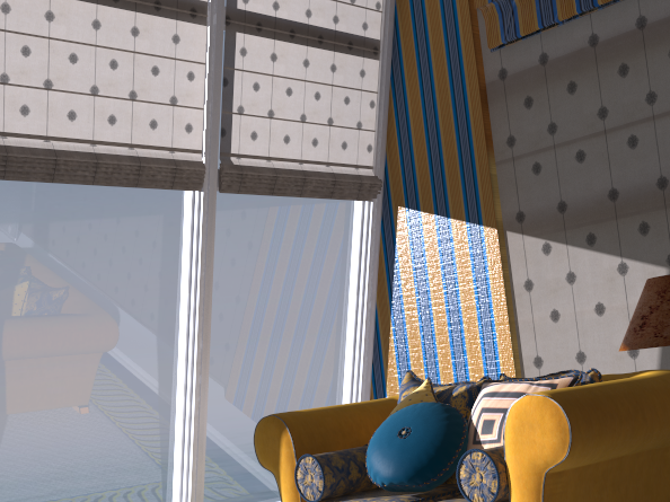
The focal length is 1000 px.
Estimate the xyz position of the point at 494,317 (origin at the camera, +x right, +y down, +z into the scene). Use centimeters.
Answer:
(101, 42, 628)

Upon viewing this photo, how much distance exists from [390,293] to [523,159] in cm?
139

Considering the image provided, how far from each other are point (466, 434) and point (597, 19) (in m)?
2.87

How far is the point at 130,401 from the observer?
28.6m

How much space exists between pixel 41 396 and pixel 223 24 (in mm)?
23035

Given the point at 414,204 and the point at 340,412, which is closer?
the point at 340,412

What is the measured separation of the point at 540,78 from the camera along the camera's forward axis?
609 cm

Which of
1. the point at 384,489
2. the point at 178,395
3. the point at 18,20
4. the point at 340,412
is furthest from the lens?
the point at 178,395

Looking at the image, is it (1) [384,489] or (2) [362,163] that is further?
(2) [362,163]

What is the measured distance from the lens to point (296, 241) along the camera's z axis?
105 ft

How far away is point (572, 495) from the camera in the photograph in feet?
11.6

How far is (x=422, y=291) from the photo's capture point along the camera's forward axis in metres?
6.73

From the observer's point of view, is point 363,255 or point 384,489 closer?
point 384,489

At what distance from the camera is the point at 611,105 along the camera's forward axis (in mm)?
5730

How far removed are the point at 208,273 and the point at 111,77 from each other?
126 centimetres

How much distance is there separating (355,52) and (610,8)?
175 cm

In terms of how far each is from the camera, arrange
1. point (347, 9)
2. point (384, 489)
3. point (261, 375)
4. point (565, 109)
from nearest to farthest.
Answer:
point (384, 489) < point (565, 109) < point (347, 9) < point (261, 375)

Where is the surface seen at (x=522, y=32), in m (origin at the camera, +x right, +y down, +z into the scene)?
(1.13, -1.31, 6.11)

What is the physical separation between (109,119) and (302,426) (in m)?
2.11

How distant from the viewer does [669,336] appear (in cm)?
293

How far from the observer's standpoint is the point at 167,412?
2926 cm

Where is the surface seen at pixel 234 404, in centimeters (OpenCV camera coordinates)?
(-307, 467, 3029)

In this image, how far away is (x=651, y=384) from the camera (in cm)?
383
